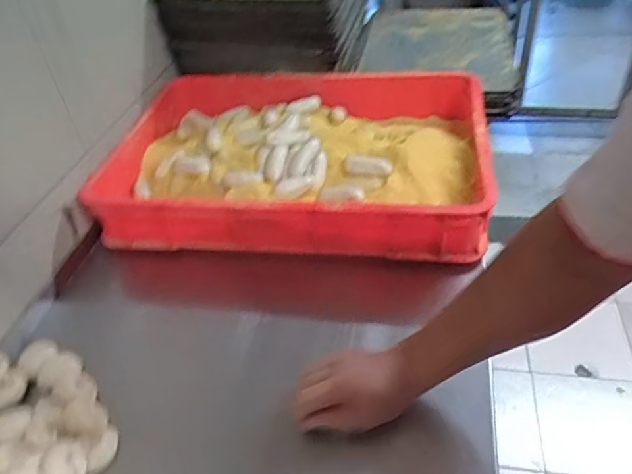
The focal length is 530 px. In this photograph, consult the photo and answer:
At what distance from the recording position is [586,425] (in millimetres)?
1533

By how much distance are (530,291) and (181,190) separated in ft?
2.048

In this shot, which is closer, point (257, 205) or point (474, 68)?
point (257, 205)

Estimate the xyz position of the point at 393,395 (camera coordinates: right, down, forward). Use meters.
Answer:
(0.080, 0.164, 0.544)

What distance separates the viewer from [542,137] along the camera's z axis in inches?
103.77

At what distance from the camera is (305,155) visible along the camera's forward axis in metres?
0.834

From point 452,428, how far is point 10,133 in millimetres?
740

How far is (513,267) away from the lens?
48.4cm

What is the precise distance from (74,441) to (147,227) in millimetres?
340

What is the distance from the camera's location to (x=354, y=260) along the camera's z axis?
0.774 metres

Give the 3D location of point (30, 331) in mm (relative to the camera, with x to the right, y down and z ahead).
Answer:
(-379, 126, 701)

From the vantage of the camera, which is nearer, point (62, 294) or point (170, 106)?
point (62, 294)

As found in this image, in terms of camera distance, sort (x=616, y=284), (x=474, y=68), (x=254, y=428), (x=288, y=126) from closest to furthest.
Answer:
(x=616, y=284) → (x=254, y=428) → (x=288, y=126) → (x=474, y=68)

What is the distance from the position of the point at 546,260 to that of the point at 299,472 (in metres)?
0.343

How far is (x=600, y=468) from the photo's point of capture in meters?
1.495

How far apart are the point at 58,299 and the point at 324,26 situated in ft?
2.233

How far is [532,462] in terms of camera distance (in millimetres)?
1362

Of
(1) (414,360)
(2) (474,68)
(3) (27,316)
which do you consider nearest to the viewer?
(1) (414,360)

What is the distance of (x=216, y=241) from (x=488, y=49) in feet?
2.644

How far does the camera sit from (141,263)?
2.729ft

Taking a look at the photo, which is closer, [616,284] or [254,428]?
[616,284]

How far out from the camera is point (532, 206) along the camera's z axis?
2.412 meters

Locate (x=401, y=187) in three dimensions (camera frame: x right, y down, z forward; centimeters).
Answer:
(13.0, -7.5, 80.2)
